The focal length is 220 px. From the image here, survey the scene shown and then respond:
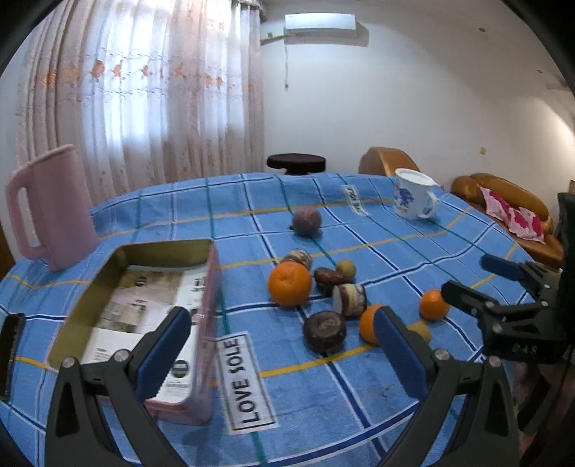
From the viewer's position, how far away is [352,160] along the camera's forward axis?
234.8 centimetres

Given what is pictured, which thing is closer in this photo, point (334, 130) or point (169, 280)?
point (169, 280)

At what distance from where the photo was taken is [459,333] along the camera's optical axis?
0.170 m

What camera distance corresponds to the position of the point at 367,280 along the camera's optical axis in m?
0.263

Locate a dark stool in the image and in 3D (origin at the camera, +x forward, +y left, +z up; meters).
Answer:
(297, 163), at (1.985, -0.151, 0.779)

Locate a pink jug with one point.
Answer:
(54, 208)

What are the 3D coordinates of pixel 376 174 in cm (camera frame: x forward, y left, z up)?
(142.6, -68.7, 52.1)

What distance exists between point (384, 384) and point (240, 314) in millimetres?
155

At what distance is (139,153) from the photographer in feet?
3.203

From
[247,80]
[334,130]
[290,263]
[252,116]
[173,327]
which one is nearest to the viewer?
[173,327]

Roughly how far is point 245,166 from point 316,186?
1884 millimetres

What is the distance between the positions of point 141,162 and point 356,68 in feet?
7.780

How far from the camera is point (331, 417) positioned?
0.122 m

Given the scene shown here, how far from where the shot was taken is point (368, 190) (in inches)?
19.17

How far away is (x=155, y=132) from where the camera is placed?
1.024 meters

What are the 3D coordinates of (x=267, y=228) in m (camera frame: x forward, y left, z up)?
(0.380, 0.024, 0.031)

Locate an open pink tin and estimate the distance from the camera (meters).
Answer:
(151, 309), 0.210 meters

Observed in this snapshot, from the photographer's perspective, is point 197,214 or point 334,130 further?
point 334,130

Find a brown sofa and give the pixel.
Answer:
(516,194)

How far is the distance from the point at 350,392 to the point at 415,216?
428 millimetres

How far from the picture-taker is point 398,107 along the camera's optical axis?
188.4 cm
